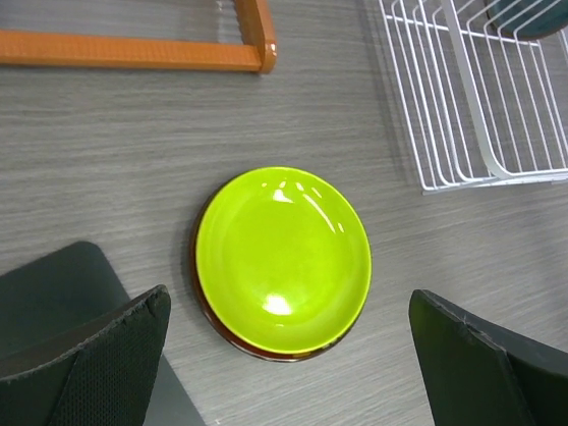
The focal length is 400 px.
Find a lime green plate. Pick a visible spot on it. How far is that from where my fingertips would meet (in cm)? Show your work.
Where the fingertips would meet: at (293, 295), depth ≈ 14.9 cm
Lime green plate: at (283, 260), depth ≈ 33.2 cm
Forward = object depth - fingertip depth = 33.2 - 14.9 = 18.3 cm
Right of the fingertips ≈ -1.2 cm
Down from the fingertips ≈ -0.7 cm
Distance = sqrt(forward^2 + right^2 + down^2) = sqrt(18.3^2 + (-1.2)^2 + (-0.7)^2) = 18.4 cm
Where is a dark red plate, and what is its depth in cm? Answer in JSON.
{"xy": [222, 326], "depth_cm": 29.0}
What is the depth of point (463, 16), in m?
0.525
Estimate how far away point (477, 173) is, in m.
0.473
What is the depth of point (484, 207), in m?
0.467
